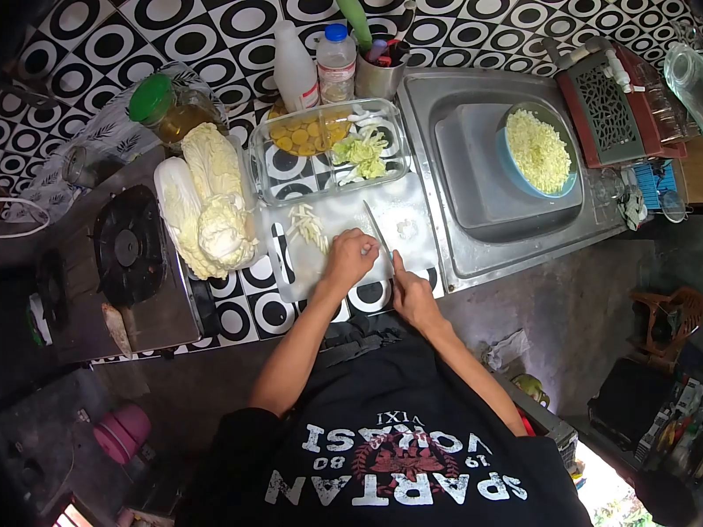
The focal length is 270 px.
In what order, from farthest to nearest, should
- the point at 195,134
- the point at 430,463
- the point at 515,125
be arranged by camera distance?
the point at 515,125, the point at 195,134, the point at 430,463

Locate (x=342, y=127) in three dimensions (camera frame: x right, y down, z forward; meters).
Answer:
(-0.022, -0.274, 0.500)

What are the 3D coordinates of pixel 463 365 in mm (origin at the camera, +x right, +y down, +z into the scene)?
(175, 163, 381)

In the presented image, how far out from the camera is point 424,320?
43.1 centimetres

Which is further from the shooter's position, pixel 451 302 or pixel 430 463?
pixel 451 302

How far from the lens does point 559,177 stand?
0.420m

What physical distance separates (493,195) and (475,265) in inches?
6.05

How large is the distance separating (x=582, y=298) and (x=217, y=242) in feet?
6.785

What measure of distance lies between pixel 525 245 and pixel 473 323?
3.145 ft

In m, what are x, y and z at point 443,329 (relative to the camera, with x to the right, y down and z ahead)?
(0.152, 0.110, 0.420)

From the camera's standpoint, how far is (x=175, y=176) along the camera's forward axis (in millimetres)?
349

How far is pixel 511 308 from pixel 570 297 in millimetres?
530

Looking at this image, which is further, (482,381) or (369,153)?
(369,153)

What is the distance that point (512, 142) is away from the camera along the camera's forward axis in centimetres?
41.7

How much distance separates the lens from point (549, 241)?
52.9 cm

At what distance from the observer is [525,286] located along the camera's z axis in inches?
52.11

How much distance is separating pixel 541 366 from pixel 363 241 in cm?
176.1

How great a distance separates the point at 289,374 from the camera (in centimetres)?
35.6

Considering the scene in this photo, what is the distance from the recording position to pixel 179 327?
41.5 centimetres

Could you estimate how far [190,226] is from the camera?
35.9cm

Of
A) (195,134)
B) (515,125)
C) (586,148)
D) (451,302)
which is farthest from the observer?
(451,302)

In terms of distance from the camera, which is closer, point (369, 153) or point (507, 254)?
point (369, 153)

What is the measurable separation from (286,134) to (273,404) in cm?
48.7
